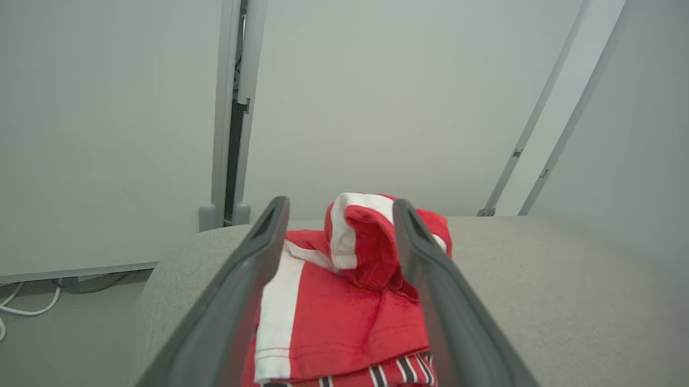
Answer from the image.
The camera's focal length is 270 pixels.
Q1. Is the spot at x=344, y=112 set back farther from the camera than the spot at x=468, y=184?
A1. No.

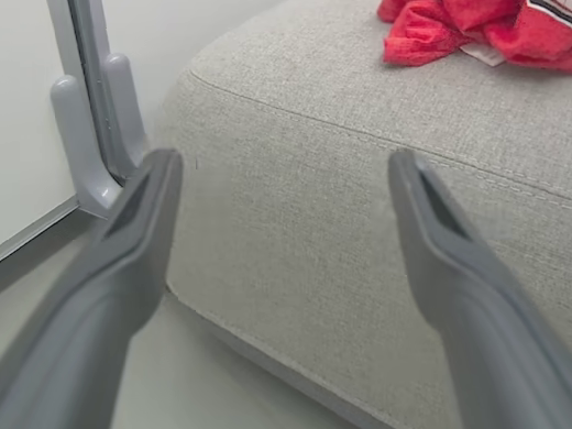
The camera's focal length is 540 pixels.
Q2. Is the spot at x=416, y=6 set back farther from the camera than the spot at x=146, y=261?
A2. Yes.

